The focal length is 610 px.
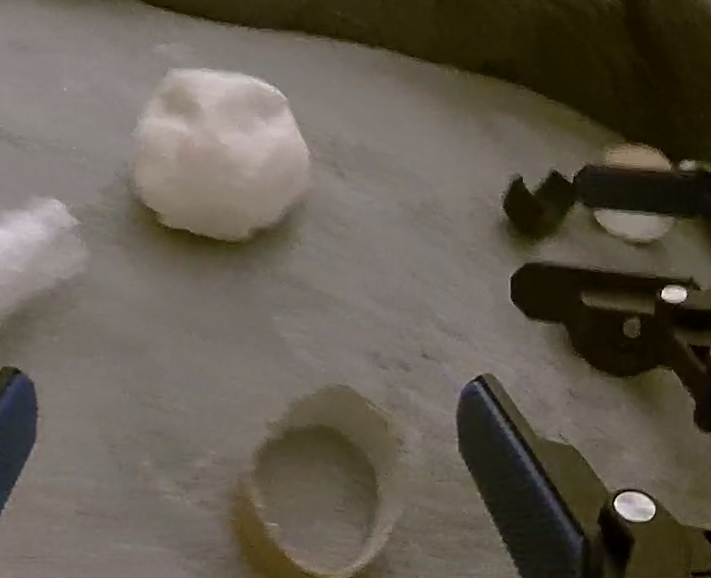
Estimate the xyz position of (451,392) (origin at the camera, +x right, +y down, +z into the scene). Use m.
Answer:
(0.033, 0.035, 0.204)

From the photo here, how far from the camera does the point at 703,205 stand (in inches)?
7.87

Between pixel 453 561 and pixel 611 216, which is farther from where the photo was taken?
pixel 611 216

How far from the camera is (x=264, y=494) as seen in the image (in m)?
0.163

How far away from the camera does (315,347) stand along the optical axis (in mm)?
202

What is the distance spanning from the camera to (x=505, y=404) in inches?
4.21

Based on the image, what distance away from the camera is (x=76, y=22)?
0.305m

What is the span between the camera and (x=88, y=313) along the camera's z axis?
18.5 centimetres

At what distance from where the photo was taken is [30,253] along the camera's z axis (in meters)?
0.159

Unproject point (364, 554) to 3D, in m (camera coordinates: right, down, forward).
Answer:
(0.005, 0.074, 0.157)

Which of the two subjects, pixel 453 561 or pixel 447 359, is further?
pixel 447 359

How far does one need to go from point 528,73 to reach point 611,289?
0.246 meters

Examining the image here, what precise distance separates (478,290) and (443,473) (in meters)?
0.083

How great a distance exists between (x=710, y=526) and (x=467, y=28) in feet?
0.974

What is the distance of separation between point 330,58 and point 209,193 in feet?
0.563

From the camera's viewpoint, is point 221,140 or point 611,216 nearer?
point 221,140

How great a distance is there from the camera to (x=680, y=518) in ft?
0.625

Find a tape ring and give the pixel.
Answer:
[319, 488]

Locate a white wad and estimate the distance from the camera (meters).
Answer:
(222, 151), 0.201 meters
